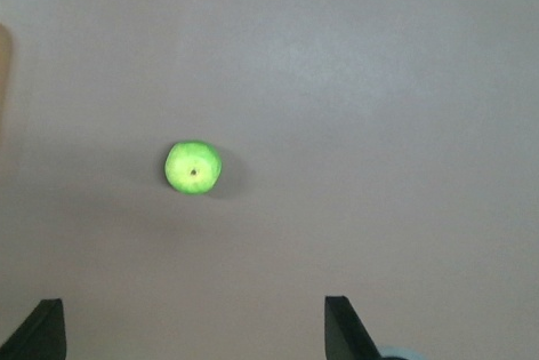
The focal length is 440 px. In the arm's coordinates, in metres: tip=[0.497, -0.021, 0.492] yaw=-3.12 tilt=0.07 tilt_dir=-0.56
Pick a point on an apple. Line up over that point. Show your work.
Apple: at (194, 160)
Going straight down, the gripper lands at: (233, 158)
Offset right in the picture ~ -0.050 m
Offset up in the picture ~ 0.005 m
Picture right, in the arm's axes = (cos(yaw), sin(yaw)) = (cos(-3.12), sin(-3.12)) = (-1.000, -0.022)
Picture up, in the arm's axes = (-sin(yaw), cos(yaw)) = (0.022, -1.000)
Move = offset right * picture right + offset up * picture up = -0.050 * (-1.000, -0.022) + 0.005 * (0.022, -1.000) = (0.050, -0.004) m
Goal = tip + move = (0.497, -0.021) + (0.050, -0.004) = (0.547, -0.025) m
Distance to move = sqrt(0.050**2 + (-0.004)**2) = 0.050 m
Lined up to begin with (within 0.02 m)? 0.050 >= 0.02, so no
